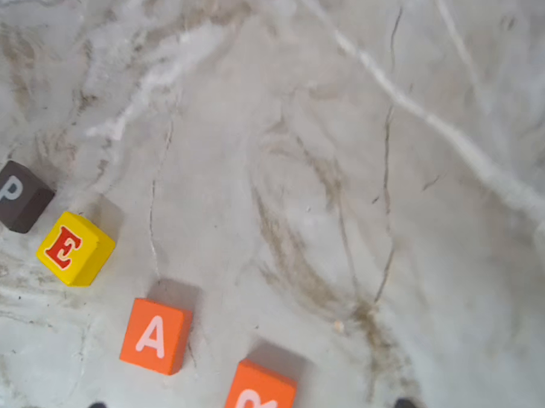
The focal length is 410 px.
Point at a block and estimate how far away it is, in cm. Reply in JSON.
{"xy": [16, 197], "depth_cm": 23.8}
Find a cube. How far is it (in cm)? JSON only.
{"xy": [76, 247], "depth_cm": 21.9}
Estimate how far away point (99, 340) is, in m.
0.225
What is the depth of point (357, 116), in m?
0.228
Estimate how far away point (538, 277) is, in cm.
19.3
